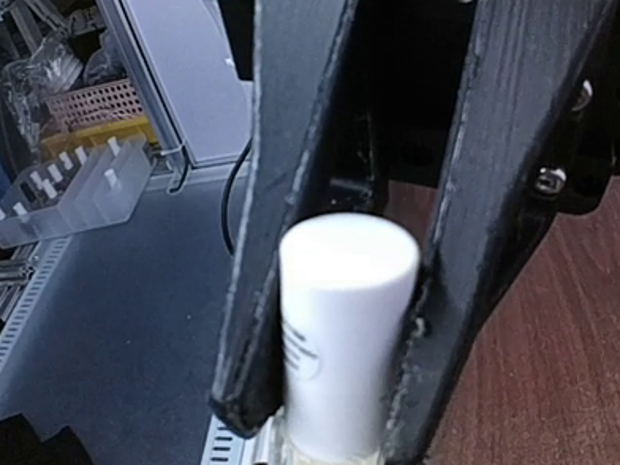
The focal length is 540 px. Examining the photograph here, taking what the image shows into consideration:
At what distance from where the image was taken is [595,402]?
0.405m

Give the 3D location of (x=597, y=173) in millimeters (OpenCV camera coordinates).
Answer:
(64, -13, 107)

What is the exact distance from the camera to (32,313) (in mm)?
683

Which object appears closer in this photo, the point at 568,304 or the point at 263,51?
the point at 263,51

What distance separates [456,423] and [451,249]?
0.420 meters

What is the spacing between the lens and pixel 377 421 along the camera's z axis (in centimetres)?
6.5

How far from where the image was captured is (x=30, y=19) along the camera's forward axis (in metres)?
1.072

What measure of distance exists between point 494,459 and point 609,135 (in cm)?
37.0

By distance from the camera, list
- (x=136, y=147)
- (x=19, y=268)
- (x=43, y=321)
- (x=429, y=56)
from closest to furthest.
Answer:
(x=429, y=56)
(x=43, y=321)
(x=19, y=268)
(x=136, y=147)

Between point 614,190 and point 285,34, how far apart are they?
0.623 metres

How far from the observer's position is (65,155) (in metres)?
0.881

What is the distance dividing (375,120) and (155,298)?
1.924ft

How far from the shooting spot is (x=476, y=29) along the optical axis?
6.8cm

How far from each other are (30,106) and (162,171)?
0.347 metres

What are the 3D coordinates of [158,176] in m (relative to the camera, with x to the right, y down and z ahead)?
(-0.246, -0.090, 0.850)

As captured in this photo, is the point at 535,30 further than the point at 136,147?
No

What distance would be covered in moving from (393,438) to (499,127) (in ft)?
0.132

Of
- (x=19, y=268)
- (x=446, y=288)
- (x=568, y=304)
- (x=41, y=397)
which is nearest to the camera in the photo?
(x=446, y=288)

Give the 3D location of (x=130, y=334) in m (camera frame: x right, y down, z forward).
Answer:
(-0.214, 0.123, 0.610)

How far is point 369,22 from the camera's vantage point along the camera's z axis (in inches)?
3.40

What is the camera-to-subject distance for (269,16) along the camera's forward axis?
0.076 metres

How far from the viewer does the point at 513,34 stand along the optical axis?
66mm

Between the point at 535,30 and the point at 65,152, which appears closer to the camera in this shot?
the point at 535,30
